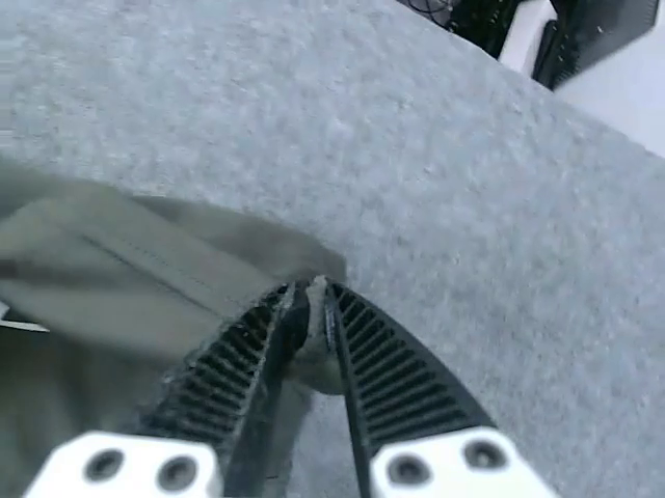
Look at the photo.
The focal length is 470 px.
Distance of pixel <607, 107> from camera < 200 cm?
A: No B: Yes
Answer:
B
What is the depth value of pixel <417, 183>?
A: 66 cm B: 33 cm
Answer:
B
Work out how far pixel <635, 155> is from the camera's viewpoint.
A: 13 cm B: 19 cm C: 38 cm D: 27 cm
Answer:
C
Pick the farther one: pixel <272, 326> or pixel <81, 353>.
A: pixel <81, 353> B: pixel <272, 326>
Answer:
A
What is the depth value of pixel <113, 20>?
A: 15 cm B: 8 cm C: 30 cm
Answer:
C
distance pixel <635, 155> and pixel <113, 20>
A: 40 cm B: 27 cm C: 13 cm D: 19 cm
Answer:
A
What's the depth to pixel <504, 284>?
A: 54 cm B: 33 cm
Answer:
B
